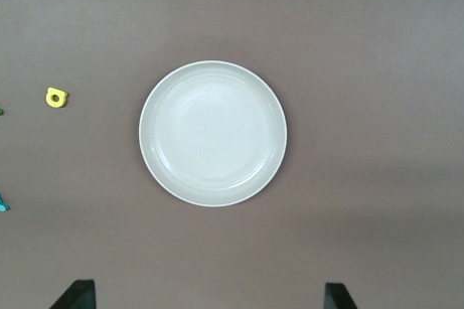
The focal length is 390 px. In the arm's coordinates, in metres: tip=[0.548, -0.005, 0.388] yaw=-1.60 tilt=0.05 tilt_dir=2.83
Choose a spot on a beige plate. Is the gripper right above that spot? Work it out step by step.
Beige plate: pixel (212, 133)
Spot straight below the gripper: (232, 146)
Gap right in the picture: about -0.027 m
Gap up in the picture: about 0.018 m
Picture right, in the arm's axes = (cos(yaw), sin(yaw)) = (cos(-1.60), sin(-1.60)) = (-0.029, -1.000)
Picture up, in the arm's axes = (-sin(yaw), cos(yaw)) = (1.000, -0.029)
Move = gap right * picture right + gap up * picture up = -0.027 * (-0.029, -1.000) + 0.018 * (1.000, -0.029) = (0.019, 0.026) m
Target = tip + move = (0.548, -0.005) + (0.019, 0.026) = (0.567, 0.021) m
Distance to move = sqrt(0.019^2 + 0.026^2) = 0.032 m
Lined up (within 0.02 m)? 0.032 >= 0.02, so no
